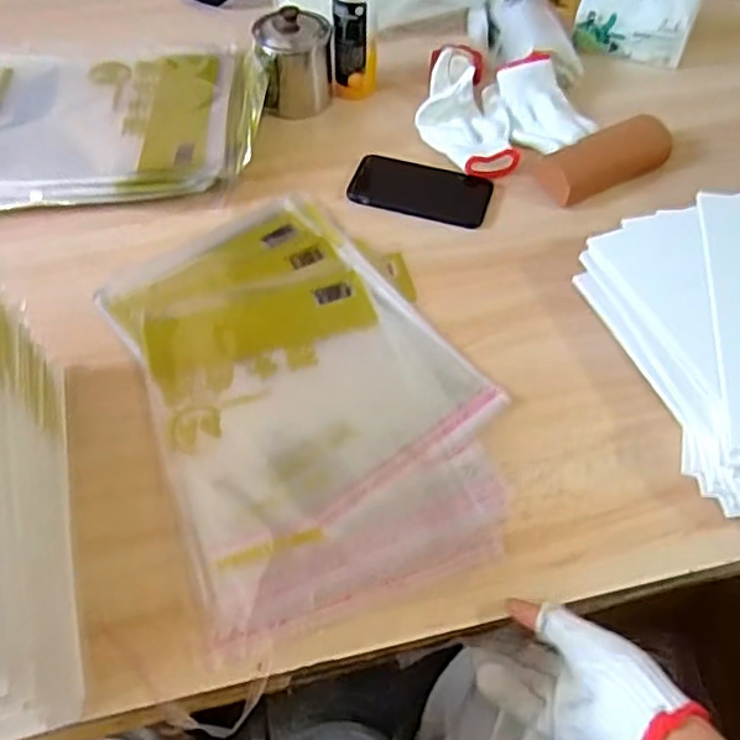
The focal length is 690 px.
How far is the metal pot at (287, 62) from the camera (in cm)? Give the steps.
Opposite edges: (291, 5), (291, 119)
Actual size ≈ 13.6 cm
Size in pixels = 119 − 5 = 114 px
Distance from the camera = focal length × actual size / size in pixels = 690 × 13.6 / 114 = 82.3 cm
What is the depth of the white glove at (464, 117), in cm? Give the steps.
Opposite edges: (437, 48), (490, 178)
Actual size ≈ 16.7 cm
Size in pixels = √((490 − 437)² + (178 − 48)²) = 140 px
Distance from the camera = focal length × actual size / size in pixels = 690 × 16.7 / 140 = 82.3 cm
